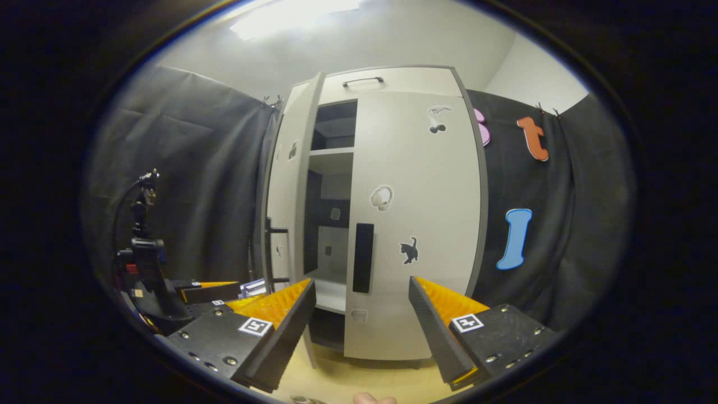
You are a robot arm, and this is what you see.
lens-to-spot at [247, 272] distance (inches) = 26.2
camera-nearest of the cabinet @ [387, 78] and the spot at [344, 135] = cabinet @ [387, 78]
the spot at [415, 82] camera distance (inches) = 13.6
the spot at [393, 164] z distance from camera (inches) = 13.2
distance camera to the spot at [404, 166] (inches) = 12.9
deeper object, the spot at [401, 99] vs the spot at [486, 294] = spot at [486, 294]
